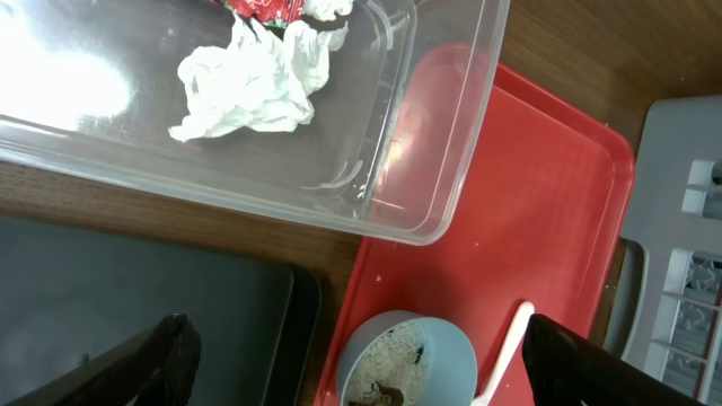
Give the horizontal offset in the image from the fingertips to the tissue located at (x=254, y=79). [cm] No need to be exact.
left 6 cm
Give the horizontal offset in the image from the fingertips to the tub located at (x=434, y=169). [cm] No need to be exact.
right 4 cm
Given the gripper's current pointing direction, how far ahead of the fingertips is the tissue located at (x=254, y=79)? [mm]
approx. 155 mm
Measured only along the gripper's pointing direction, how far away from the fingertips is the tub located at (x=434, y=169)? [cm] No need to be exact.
approx. 13 cm
